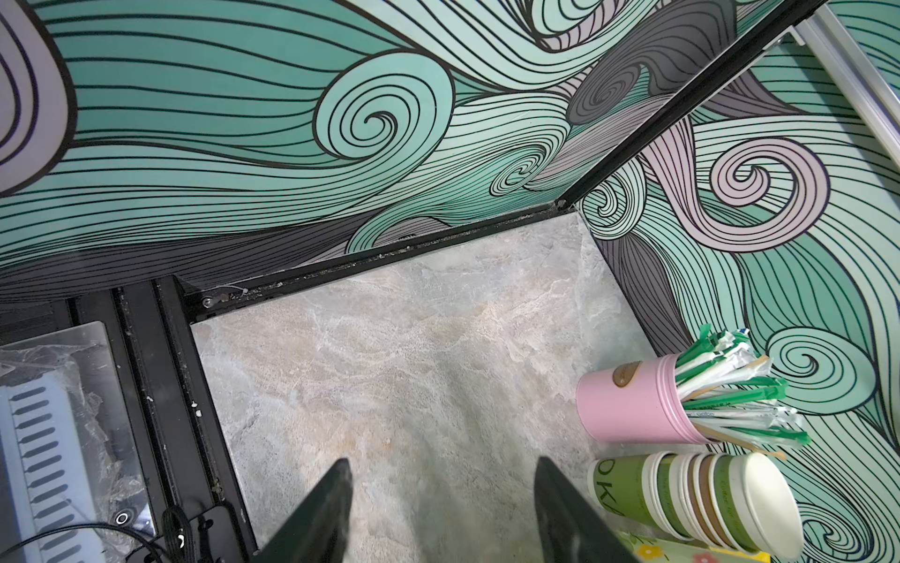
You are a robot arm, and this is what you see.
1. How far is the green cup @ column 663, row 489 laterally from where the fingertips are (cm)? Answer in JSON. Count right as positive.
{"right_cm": 25.7}
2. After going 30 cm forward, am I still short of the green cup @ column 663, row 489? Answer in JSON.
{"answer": false}
